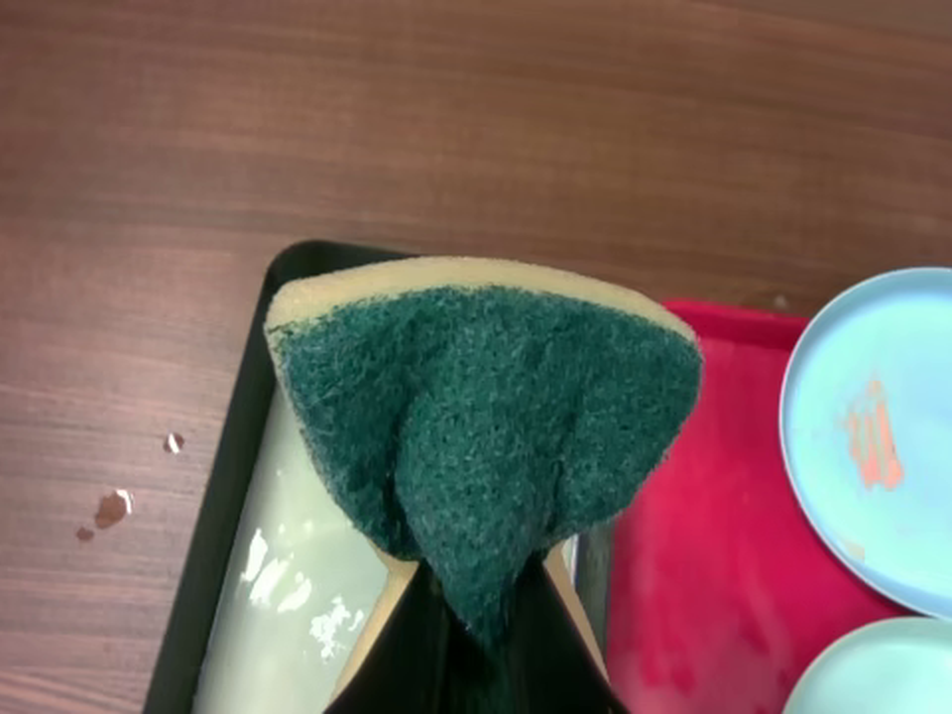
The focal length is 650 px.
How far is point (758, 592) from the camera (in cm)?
32.6
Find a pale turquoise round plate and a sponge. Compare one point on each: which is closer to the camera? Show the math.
Pale turquoise round plate: at (913, 665), depth ≈ 31.8 cm
Sponge: at (490, 377), depth ≈ 7.6 cm
Compare the depths: 7.6 < 31.8
Closer: sponge
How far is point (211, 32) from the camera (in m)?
0.44
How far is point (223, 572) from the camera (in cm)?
30.7
